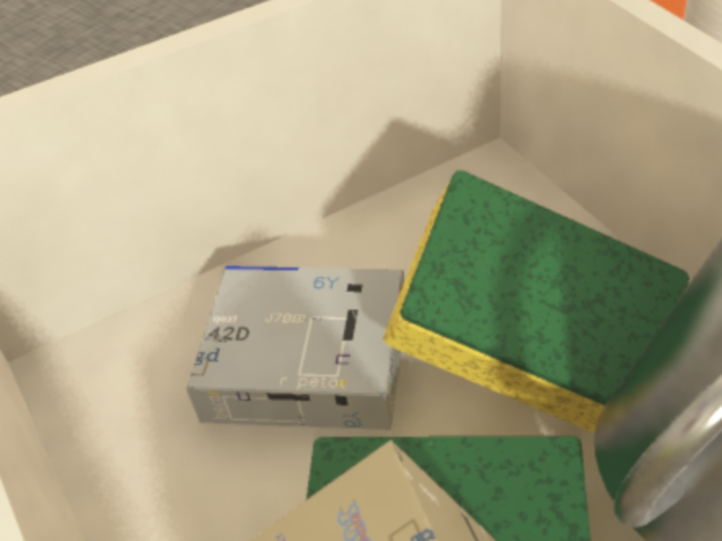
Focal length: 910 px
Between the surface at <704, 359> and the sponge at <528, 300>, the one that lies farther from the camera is the sponge at <528, 300>.
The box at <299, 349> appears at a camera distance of 15.0 inches.
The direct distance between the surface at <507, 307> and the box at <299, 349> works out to 3.7 inches.
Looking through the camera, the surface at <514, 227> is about 13.9 inches away.
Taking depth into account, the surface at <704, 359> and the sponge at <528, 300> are 3.8 inches apart.
